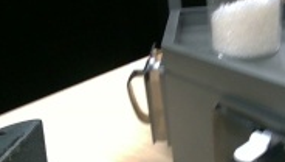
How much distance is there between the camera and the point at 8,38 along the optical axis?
71.2cm

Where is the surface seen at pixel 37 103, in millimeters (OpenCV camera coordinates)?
(-155, 35, 521)

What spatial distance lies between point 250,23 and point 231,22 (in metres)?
0.013

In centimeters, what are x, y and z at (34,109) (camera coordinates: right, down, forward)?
(-15.4, 4.3, 50.3)

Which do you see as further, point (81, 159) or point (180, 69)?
point (81, 159)

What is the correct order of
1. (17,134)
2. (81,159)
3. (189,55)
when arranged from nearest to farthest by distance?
(17,134) < (189,55) < (81,159)

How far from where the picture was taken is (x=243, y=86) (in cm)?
19.8

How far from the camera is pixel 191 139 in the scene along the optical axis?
26.1cm

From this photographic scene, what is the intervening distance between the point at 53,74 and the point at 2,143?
725mm

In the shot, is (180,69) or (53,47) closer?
(180,69)

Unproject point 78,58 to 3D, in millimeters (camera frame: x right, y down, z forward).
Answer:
(-149, -51, 819)

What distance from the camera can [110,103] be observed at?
0.498 m

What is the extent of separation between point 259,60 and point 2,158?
0.209 m

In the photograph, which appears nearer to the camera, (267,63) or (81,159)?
(267,63)

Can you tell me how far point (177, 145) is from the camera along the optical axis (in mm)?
280

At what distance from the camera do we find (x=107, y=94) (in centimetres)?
52.9

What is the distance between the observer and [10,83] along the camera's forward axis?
72.8 cm

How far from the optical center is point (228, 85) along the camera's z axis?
208 millimetres

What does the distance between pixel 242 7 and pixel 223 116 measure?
0.082 metres

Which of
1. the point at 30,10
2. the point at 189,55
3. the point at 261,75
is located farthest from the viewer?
the point at 30,10

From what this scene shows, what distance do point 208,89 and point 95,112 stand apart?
0.907 feet

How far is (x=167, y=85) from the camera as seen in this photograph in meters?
0.256

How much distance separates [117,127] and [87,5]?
45.2cm
